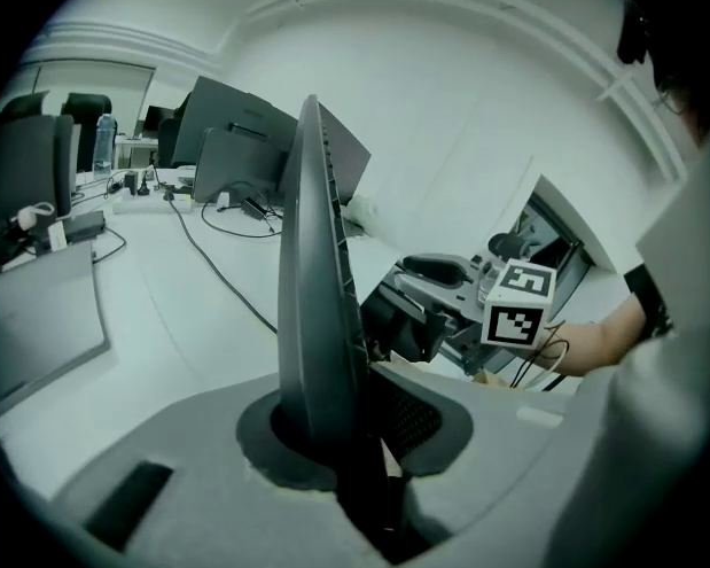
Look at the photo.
> Does point x=412, y=274 or point x=226, y=173 sit farther from the camera?
(A) point x=412, y=274
(B) point x=226, y=173
B
> What depth would a depth sensor at the camera report for point x=468, y=193?
(A) 967 mm
(B) 204 mm
(C) 444 mm
(D) 94 mm
A
> In this image, is point x=376, y=230 over 2000 mm away from the camera?
(A) Yes
(B) No
B
> i need the depth for point x=484, y=169
(A) 873 mm
(B) 540 mm
A
> Which is closest to the camera between point x=208, y=367 and point x=449, y=173?
(A) point x=208, y=367
(B) point x=449, y=173
A
> Point x=226, y=173 from point x=376, y=230, distance?
(A) 510 mm
(B) 144 mm
(C) 960 mm
(D) 271 mm
C
